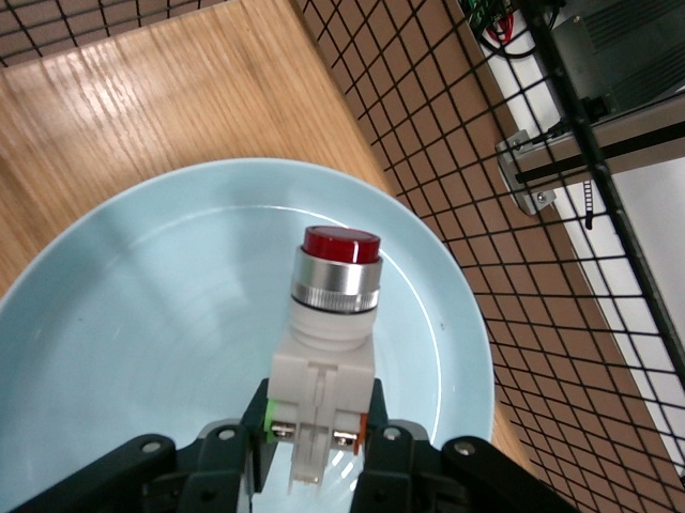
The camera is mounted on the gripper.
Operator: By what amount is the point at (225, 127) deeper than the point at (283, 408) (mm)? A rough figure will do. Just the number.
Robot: 43
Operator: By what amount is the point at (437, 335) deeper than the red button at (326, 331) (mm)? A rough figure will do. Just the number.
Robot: 68
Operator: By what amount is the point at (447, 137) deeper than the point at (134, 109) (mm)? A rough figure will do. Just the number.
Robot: 240
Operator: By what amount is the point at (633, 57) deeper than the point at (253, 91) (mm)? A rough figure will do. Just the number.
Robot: 259
